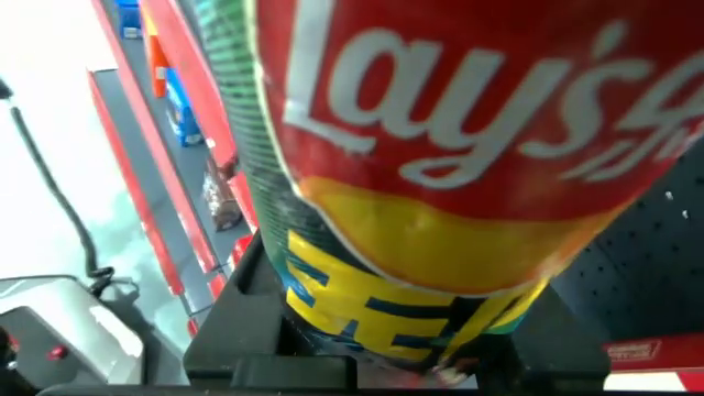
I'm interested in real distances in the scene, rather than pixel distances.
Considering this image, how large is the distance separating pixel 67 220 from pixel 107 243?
154mm

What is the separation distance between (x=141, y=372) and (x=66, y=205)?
545 millimetres

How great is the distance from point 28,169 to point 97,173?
0.193m

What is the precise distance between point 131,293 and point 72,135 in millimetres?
548

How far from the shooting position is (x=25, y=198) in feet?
3.626

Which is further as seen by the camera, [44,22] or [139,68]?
[44,22]

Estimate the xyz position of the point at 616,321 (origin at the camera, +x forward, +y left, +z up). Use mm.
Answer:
(419, -317, -147)

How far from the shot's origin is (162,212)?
3.610ft

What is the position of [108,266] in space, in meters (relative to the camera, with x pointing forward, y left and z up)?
(1.046, 0.697, -0.204)

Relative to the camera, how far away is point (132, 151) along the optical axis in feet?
3.784

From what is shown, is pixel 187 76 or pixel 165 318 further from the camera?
pixel 165 318

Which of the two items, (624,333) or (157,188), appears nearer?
(624,333)

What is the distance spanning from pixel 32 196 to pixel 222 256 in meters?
0.840

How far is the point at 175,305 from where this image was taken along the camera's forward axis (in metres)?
1.065

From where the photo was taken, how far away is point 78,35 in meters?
1.325

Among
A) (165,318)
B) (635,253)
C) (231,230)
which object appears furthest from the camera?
(165,318)

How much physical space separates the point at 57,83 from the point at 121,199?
49.1 cm

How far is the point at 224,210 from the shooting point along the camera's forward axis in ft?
2.144

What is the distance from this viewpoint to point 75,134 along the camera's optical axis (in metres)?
1.165

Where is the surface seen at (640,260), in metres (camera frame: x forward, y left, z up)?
(0.382, -0.315, -0.068)

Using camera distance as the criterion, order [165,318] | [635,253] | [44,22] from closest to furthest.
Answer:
[635,253] → [165,318] → [44,22]

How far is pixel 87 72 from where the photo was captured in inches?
50.22

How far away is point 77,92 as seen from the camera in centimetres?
122.9
